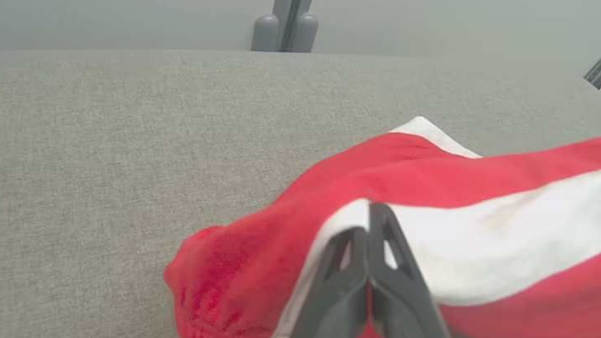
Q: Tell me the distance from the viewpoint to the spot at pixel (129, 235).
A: 9.4 in
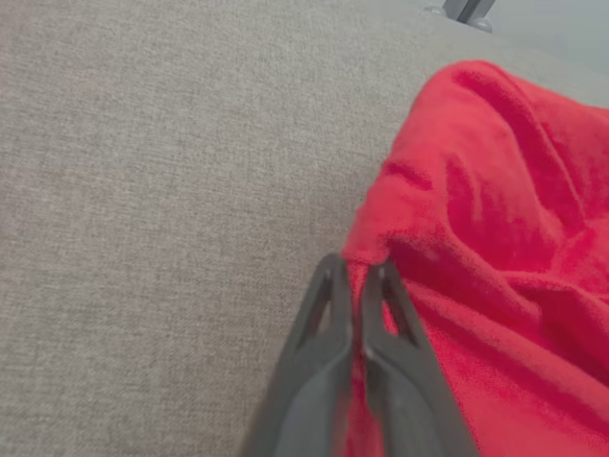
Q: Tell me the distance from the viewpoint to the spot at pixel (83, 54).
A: 8.0 in
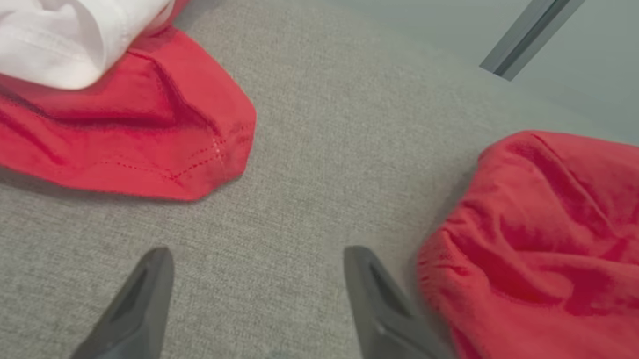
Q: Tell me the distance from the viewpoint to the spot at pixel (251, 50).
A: 9.5 in
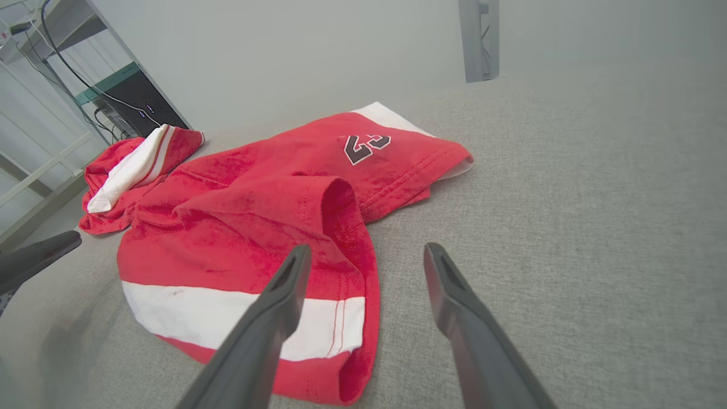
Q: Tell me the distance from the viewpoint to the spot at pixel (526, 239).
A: 6.2 in
